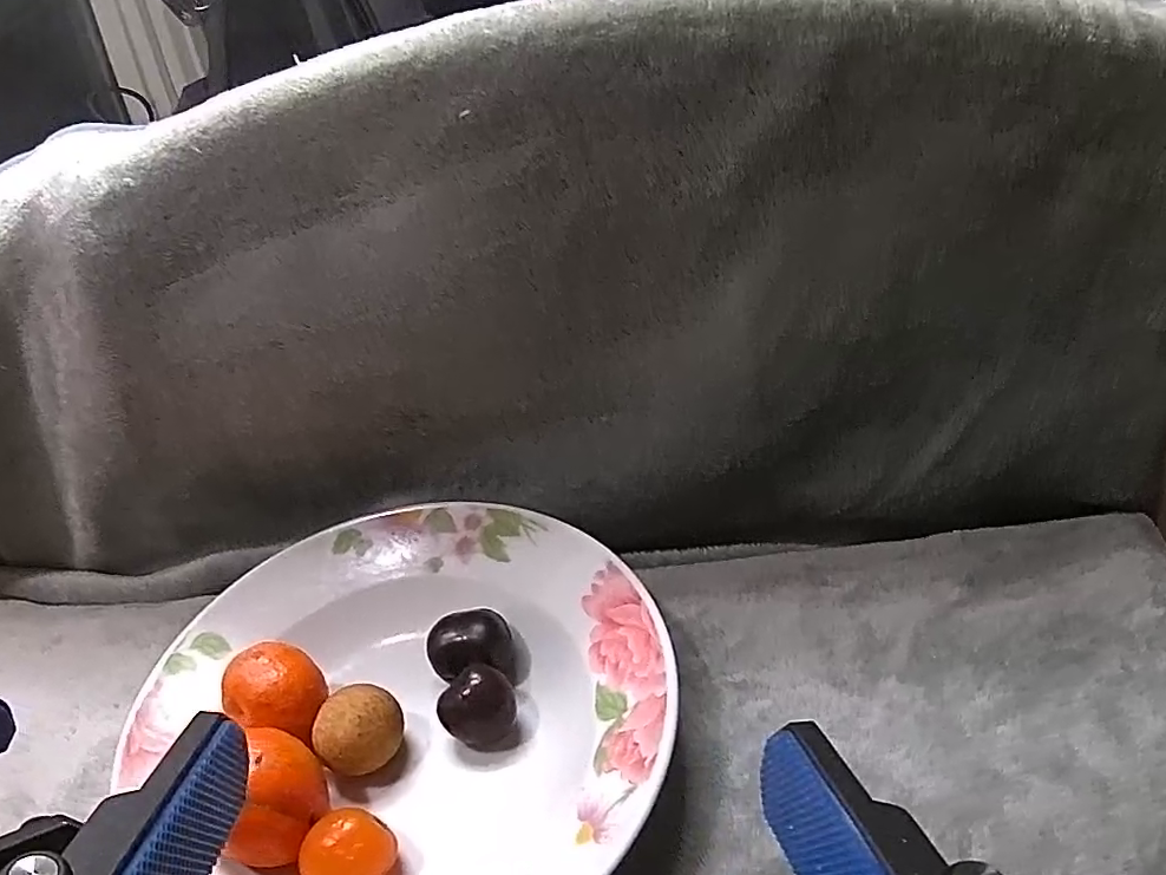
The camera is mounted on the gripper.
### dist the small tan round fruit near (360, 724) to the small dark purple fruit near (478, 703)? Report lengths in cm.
Looks like 3.5 centimetres.

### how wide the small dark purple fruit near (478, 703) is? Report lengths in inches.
Close to 0.9 inches.

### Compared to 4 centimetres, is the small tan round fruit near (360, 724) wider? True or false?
false

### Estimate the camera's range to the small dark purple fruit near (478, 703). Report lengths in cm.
It's roughly 20.8 centimetres from the lens.

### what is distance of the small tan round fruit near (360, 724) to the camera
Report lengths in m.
Roughly 0.204 metres.

